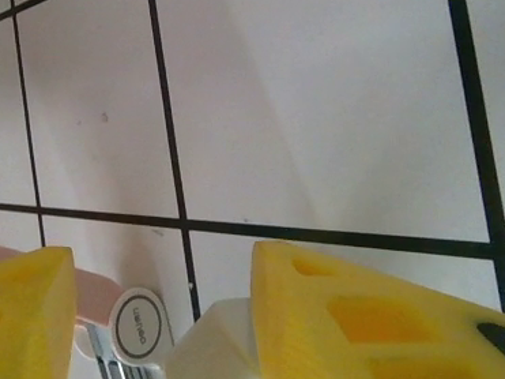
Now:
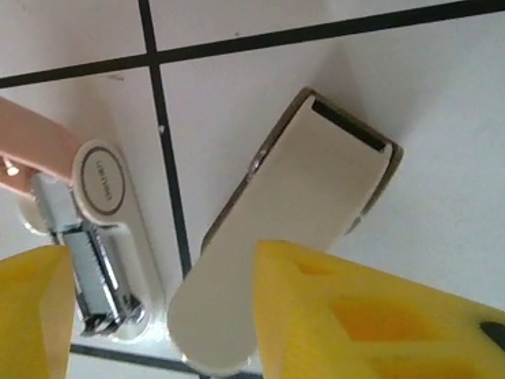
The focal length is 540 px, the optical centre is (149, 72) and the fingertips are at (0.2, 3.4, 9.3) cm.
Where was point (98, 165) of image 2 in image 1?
[135, 312]
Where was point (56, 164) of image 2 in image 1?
[97, 315]
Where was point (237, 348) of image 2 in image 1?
out of view
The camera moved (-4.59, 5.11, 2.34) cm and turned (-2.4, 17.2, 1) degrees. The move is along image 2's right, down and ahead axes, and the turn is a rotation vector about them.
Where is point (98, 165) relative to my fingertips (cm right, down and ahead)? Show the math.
In image 1: (135, 312)
Lens distortion: small
Without the rotation = (135, 312) rotated by (2.4, -17.2, -1) degrees = (-28, 299)
Shift in y = 299 - 165 = 134 px
Pixels from centre = 299 - 72 = 227 px
Depth = (focal length × move down - pixels from centre × move ahead) / shift = (540 × 5.11 - 227 × 2.34) / 134 = (2759.4 - 531.18) / 134 = 2228.22 / 134 = 16.6 cm
Right of the camera = (x - centre x) × depth / focal length = (98 - 149) × 16.6 / 540 = -1.6 cm
Down from the camera = (y - centre y) × depth / focal length = (165 - 72) × 16.6 / 540 = 2.9 cm
From the fingertips = (right, down, depth) - fingertips = (-1.6, 2.9, 16.6) - (0.2, 3.4, 9.3) = (-1.8, -0.5, 7.3) cm
Between the fingers? no
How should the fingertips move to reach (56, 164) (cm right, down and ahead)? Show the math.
In image 1: (97, 315)
Lens distortion: small
Without the rotation = (97, 315) rotated by (2.4, -17.2, -1) degrees = (-70, 308)
Shift in y = 308 - 164 = 144 px
Pixels from centre = 308 - 72 = 236 px
Depth = (focal length × move down - pixels from centre × move ahead) / shift = (540 × 5.11 - 236 × 2.34) / 144 = (2759.4 - 552.24) / 144 = 2207.16 / 144 = 15.3 cm
Right of the camera = (x - centre x) × depth / focal length = (56 - 149) × 15.3 / 540 = -2.6 cm
Down from the camera = (y - centre y) × depth / focal length = (164 - 72) × 15.3 / 540 = 2.6 cm
From the fingertips = (right, down, depth) - fingertips = (-2.6, 2.6, 15.3) - (0.2, 3.4, 9.3) = (-2.8, -0.8, 6.0) cm
Between the fingers? no
